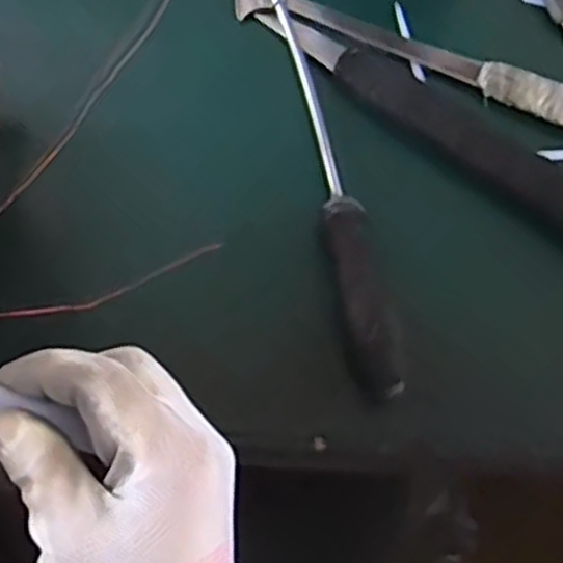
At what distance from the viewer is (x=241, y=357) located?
1.386 ft

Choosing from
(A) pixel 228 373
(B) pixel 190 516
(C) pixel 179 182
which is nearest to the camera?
(B) pixel 190 516

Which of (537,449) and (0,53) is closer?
(537,449)

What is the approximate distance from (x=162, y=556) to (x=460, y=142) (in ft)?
0.918

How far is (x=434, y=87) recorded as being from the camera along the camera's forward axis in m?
0.463

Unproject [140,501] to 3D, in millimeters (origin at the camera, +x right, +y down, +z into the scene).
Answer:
(-47, 74, 268)

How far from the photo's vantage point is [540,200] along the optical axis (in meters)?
0.426

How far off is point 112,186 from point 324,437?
0.191 meters

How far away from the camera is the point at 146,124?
0.473 meters

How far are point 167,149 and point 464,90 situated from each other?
0.171m

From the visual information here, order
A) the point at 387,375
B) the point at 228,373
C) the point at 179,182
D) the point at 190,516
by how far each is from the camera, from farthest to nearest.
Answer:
the point at 179,182, the point at 228,373, the point at 387,375, the point at 190,516

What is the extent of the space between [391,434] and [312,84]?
0.198m

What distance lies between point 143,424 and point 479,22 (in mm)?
334

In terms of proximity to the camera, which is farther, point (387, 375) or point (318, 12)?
point (318, 12)

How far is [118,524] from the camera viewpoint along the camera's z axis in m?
0.265

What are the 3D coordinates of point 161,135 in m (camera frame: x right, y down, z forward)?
(-0.069, -0.084, 0.471)

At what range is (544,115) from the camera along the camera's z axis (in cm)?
45.0

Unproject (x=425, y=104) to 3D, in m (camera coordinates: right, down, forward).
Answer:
(0.079, -0.097, 0.455)

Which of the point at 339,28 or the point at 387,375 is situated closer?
the point at 387,375

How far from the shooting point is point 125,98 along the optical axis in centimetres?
47.3

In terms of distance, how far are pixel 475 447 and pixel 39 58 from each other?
0.323 m

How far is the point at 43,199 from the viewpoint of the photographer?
463 millimetres

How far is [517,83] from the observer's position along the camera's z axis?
456 millimetres
